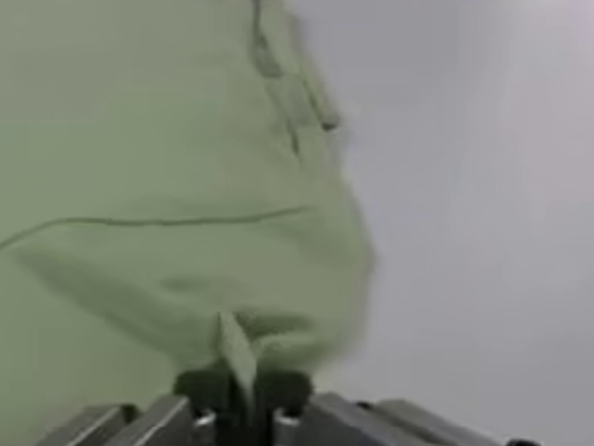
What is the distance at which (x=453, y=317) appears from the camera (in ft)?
0.873

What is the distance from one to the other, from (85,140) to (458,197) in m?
0.164

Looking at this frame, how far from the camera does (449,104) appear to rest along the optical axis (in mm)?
431

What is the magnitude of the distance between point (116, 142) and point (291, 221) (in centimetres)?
9.5

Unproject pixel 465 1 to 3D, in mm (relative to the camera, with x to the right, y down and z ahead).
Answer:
(126, -166, 611)

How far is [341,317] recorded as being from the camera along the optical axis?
25.8 cm

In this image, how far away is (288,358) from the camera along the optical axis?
257 mm

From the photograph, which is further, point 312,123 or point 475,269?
point 312,123

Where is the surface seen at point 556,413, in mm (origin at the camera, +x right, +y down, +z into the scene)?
(75, 56, 231)

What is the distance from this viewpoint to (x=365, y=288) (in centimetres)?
27.5

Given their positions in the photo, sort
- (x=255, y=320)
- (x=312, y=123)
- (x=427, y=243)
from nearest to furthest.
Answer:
(x=255, y=320) < (x=427, y=243) < (x=312, y=123)

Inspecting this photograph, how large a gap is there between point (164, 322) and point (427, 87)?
0.244 m

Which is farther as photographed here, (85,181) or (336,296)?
(85,181)

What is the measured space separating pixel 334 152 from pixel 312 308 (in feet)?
0.403

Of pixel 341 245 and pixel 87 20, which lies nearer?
pixel 341 245

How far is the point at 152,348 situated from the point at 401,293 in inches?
3.43

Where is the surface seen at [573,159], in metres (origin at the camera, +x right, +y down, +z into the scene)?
(0.131, -0.030, 0.384)

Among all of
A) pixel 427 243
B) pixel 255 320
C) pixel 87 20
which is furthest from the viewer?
pixel 87 20

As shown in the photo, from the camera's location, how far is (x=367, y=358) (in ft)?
0.802

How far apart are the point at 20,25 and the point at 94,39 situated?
0.165ft

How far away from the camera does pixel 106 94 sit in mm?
395

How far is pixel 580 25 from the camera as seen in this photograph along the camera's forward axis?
1.903ft

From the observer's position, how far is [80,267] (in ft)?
0.886
